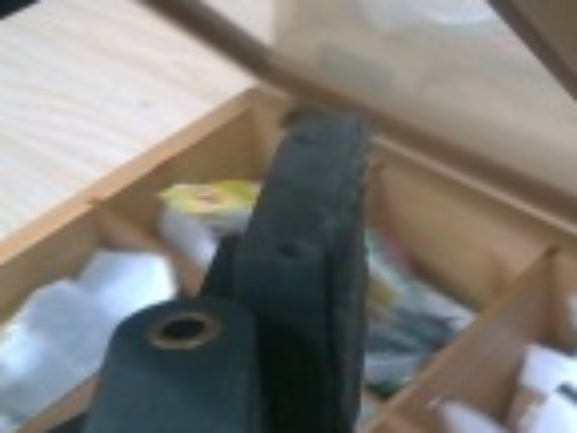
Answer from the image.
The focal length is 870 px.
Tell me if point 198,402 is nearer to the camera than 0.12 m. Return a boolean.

True

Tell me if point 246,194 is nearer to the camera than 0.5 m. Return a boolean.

True

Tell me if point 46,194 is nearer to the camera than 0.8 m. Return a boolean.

True

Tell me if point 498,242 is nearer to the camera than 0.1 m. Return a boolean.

False

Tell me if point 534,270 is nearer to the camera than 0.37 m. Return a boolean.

True

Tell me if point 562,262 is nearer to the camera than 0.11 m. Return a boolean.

False

